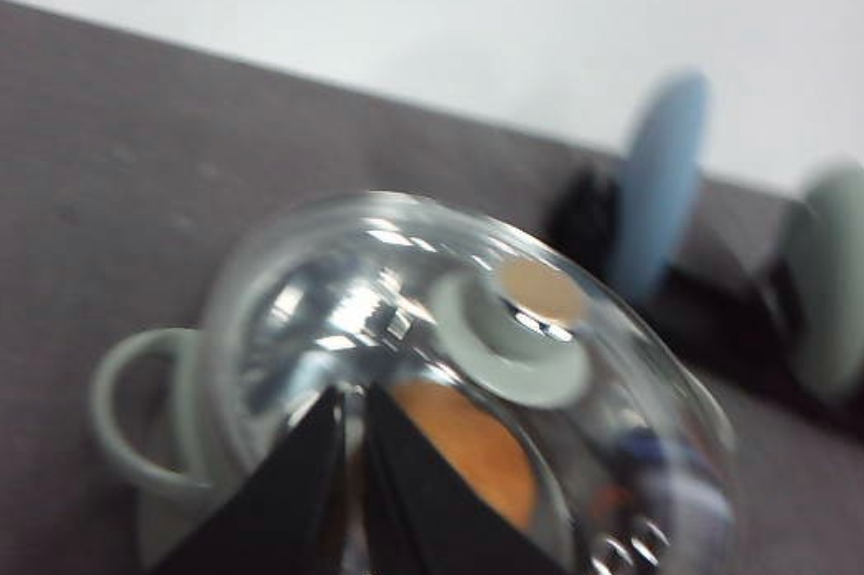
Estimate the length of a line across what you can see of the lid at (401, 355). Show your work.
Actual size ~ 24.6 cm
Opposite edges: (216, 286), (726, 478)
Apparent size = sqrt((726 - 216)**2 + (478 - 286)**2) = 545 px
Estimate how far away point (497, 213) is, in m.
0.73
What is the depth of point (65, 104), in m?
0.62
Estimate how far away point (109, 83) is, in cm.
66.5
